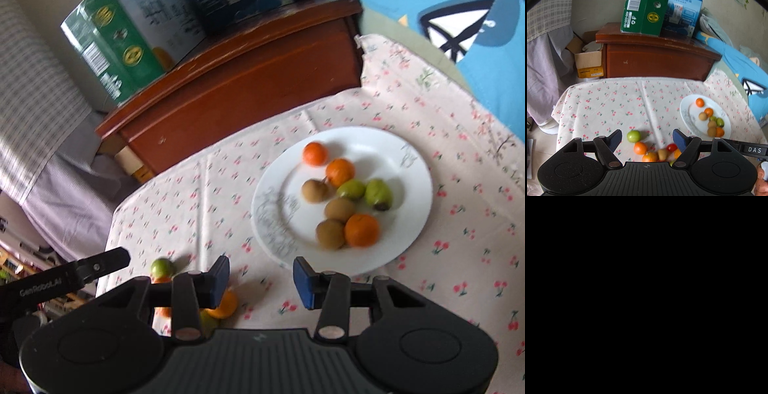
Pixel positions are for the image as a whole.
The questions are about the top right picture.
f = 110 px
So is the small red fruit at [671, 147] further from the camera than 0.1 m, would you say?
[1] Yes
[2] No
1
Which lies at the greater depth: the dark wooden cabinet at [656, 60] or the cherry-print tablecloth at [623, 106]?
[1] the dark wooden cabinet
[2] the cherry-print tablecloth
1
